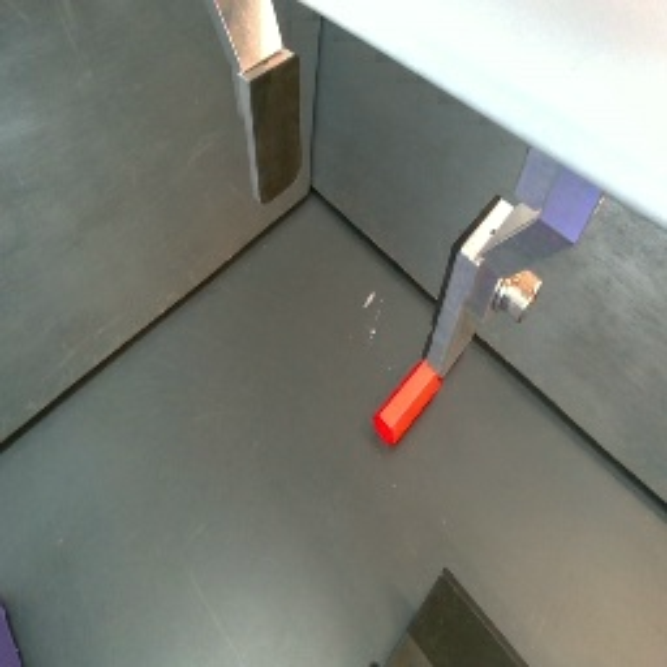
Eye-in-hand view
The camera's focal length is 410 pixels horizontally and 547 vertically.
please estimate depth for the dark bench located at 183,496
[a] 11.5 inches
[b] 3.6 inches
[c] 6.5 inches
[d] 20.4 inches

a

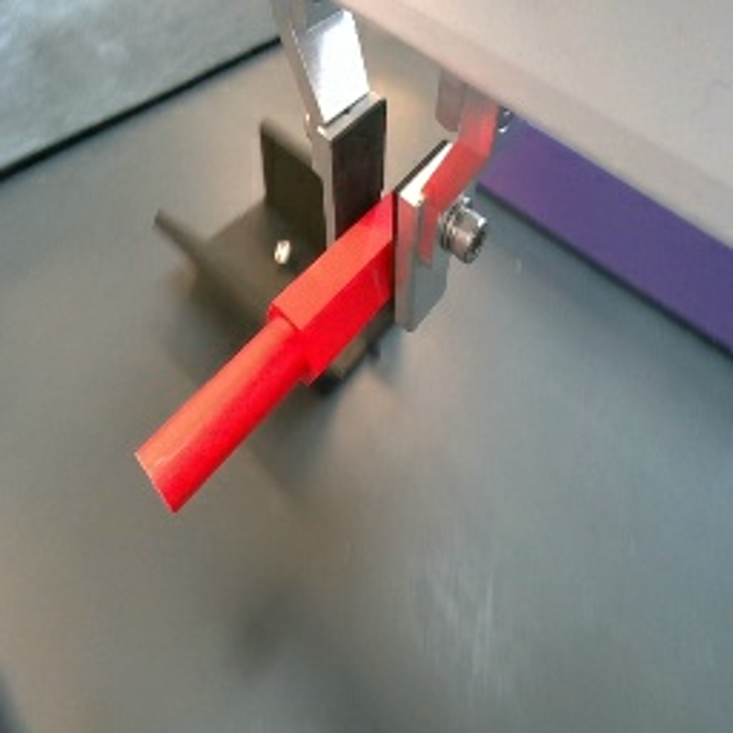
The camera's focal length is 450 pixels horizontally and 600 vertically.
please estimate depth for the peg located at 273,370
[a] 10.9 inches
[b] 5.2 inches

b

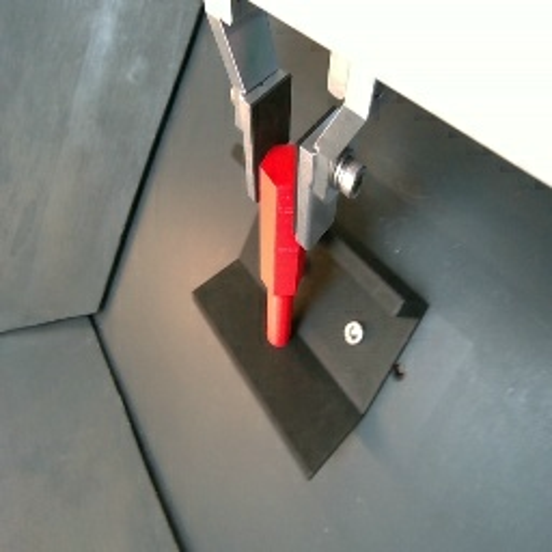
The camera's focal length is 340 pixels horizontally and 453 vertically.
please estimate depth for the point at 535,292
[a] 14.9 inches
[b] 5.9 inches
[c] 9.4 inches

b

